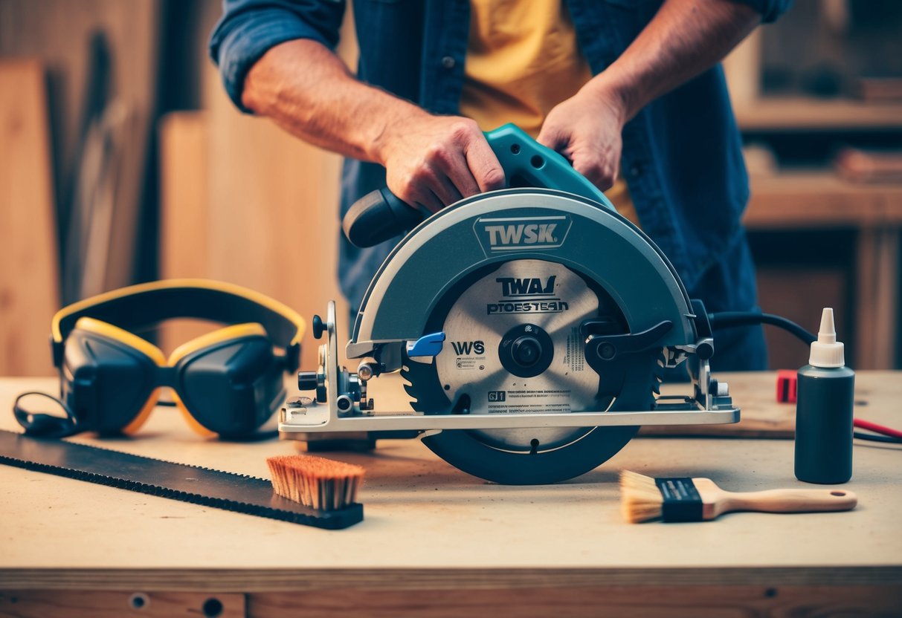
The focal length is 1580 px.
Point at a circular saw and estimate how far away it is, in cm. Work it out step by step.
Position in the image: (514, 330)
Edge pixels: (323, 345), (706, 316)
Apparent span = sqrt((706 - 323)^2 + (345 - 316)^2) = 384 px
True span: about 29.5 cm
Depth = focal length * true span / apparent span = 1580 * 29.5 / 384 = 121.4 cm
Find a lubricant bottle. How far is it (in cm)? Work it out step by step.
Position in the image: (825, 411)
Edge pixels: (822, 483), (828, 308)
Apparent span = sqrt((828 - 822)^2 + (483 - 308)^2) = 175 px
True span: about 13.6 cm
Depth = focal length * true span / apparent span = 1580 * 13.6 / 175 = 122.8 cm
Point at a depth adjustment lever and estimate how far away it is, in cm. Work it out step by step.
Position in the image: (619, 341)
Edge pixels: (585, 345), (669, 330)
Apparent span = sqrt((669 - 585)^2 + (345 - 330)^2) = 85 px
True span: about 6.5 cm
Depth = focal length * true span / apparent span = 1580 * 6.5 / 85 = 120.8 cm
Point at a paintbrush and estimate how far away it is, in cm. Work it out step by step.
Position in the image: (716, 499)
Edge pixels: (621, 495), (857, 503)
Apparent span = sqrt((857 - 621)^2 + (503 - 495)^2) = 236 px
True span: about 17.4 cm
Depth = focal length * true span / apparent span = 1580 * 17.4 / 236 = 116.5 cm
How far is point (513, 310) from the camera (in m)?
1.221
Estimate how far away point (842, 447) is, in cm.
123.8
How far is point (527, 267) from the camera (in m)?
1.213
